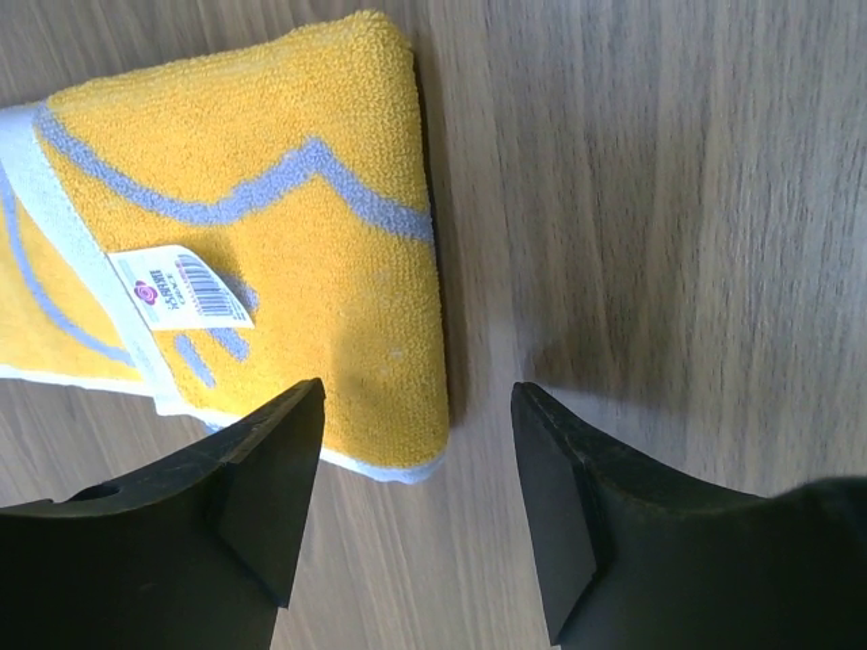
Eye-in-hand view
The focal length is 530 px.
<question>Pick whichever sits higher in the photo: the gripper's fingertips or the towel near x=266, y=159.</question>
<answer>The towel near x=266, y=159.</answer>
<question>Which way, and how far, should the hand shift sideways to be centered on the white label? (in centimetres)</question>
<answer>Left 8.1 cm.</answer>
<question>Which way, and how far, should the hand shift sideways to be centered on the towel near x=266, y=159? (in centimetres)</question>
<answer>Left 3.9 cm.</answer>
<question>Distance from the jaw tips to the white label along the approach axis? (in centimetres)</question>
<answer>~3.9 cm.</answer>
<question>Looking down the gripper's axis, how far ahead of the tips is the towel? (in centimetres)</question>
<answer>~4.2 cm.</answer>
